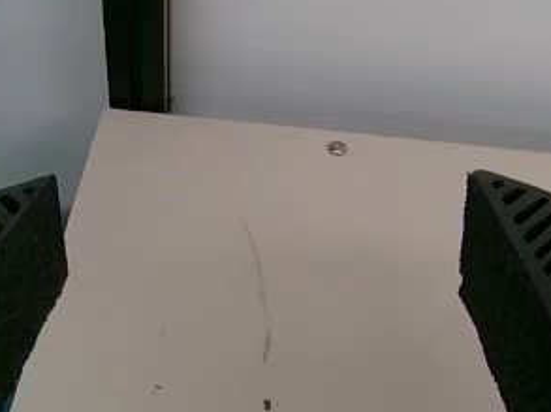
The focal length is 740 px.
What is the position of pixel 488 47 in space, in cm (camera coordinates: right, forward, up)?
(16.3, 55.4, 12.1)

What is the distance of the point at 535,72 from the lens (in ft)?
1.857

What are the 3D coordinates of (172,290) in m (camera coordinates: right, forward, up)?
(-0.062, 0.449, -0.051)

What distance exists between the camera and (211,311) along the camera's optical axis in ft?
1.450

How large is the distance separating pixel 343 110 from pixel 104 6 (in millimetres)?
210

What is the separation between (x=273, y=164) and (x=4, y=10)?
23.2cm

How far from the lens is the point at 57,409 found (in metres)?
0.392

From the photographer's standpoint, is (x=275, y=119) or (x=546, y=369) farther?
(x=275, y=119)

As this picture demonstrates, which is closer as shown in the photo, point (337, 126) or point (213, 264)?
point (213, 264)

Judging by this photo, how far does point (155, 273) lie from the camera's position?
0.456 metres

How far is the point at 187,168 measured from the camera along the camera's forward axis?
0.519 metres

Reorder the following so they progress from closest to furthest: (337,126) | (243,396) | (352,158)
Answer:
1. (243,396)
2. (352,158)
3. (337,126)

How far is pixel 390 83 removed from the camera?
0.583 meters

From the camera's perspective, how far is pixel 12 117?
623mm

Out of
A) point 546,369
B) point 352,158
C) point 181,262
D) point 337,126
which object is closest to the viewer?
point 546,369

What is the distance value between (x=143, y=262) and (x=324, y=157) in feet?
0.519

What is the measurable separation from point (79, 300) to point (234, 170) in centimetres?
14.4

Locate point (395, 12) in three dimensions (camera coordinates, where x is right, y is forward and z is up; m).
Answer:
(0.090, 0.538, 0.144)

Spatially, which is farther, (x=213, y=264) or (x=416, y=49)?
(x=416, y=49)

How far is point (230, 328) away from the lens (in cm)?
43.5

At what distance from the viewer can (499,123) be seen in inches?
23.75

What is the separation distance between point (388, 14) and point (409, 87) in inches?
2.74

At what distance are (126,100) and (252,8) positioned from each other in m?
0.117
